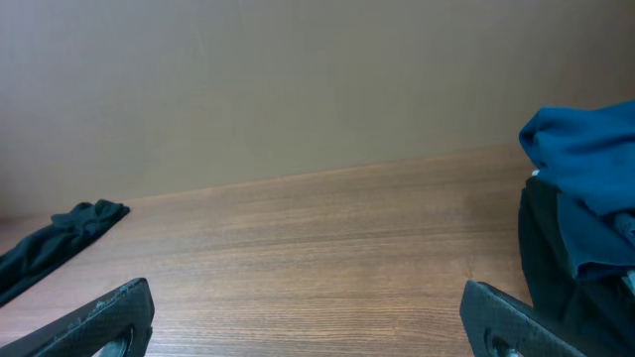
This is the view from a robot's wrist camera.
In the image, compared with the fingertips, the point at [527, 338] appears lower.
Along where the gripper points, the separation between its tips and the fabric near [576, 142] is 0.203m.
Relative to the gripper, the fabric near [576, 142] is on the right.
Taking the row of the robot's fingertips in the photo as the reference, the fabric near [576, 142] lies above it.
